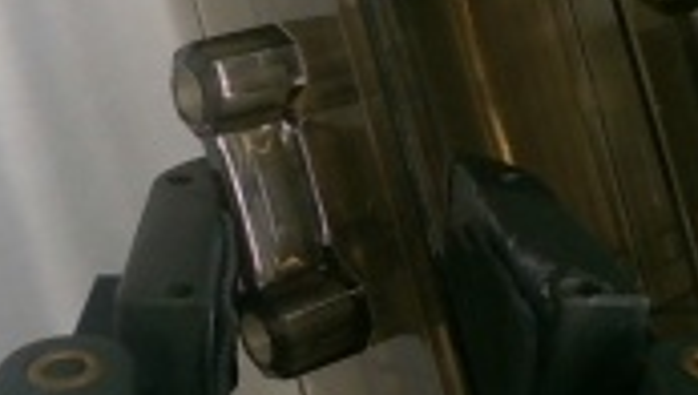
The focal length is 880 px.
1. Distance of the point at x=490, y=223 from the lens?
It's about 8.4 cm away.
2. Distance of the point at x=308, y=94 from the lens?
It's about 8.9 cm away.
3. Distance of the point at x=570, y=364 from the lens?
It's about 7.3 cm away.
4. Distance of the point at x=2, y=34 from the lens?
It's about 12.9 cm away.
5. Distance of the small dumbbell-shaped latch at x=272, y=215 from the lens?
It's about 8.8 cm away.
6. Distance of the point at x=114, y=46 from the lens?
It's about 13.9 cm away.
